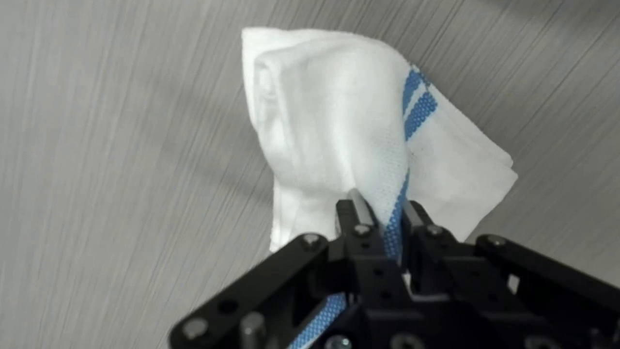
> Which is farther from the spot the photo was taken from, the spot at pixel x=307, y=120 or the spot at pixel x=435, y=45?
spot at pixel x=435, y=45
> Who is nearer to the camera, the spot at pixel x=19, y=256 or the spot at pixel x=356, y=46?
spot at pixel x=356, y=46
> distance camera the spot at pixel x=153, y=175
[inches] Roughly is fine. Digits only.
8
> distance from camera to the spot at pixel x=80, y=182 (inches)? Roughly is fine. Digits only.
8
